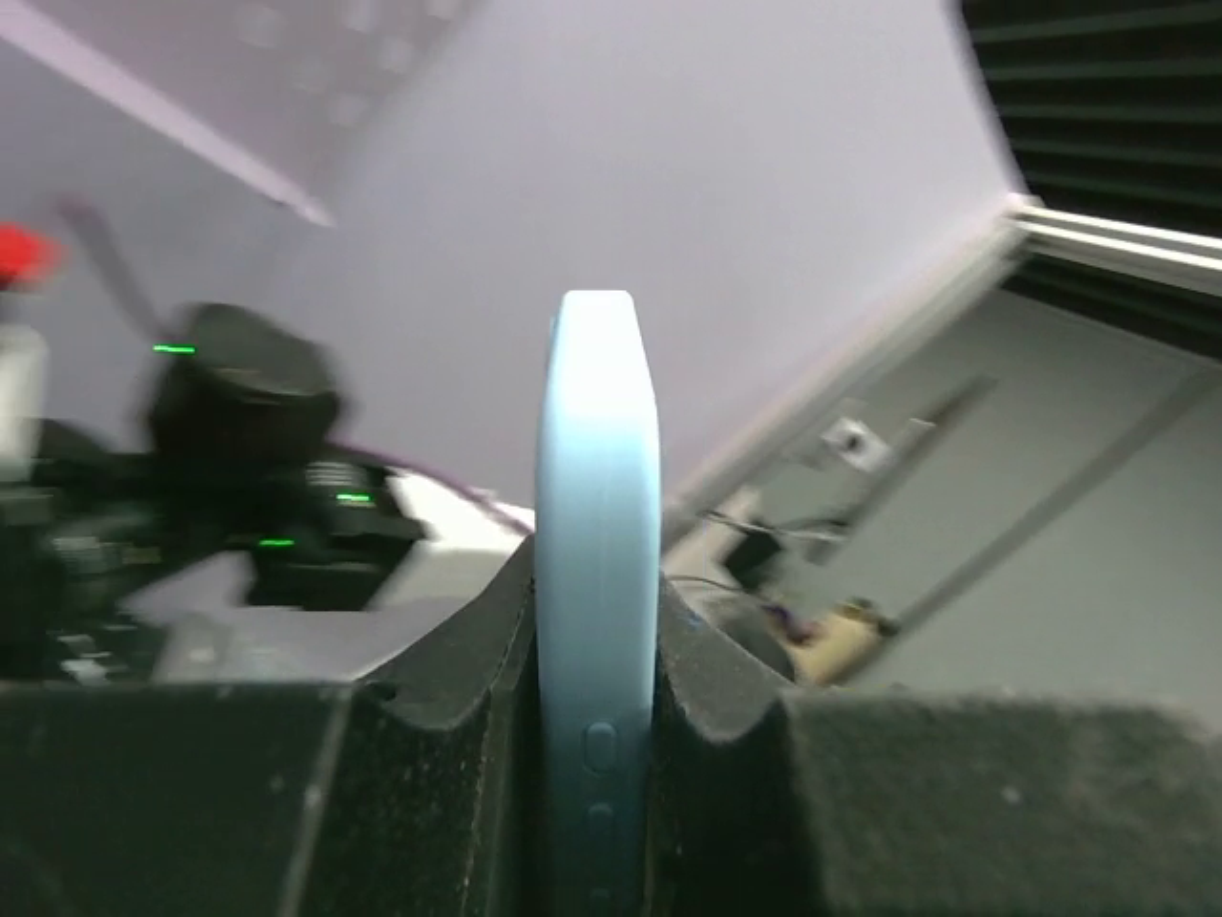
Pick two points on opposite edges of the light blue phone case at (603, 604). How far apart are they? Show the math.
Actual size ≈ 1.2 cm
Opposite edges: (537, 604), (655, 604)
Size in pixels = 655 - 537 = 118 px
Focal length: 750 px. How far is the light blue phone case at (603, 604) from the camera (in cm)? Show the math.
Distance from the camera = focal length · actual size / size in pixels = 750 · 1.2 / 118 = 7.6 cm
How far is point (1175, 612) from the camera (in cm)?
233.6
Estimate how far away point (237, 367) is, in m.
0.277
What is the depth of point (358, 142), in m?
0.475
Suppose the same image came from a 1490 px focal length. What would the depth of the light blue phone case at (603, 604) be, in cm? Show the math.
Distance from the camera = focal length · actual size / size in pixels = 1490 · 1.2 / 118 = 15.2 cm
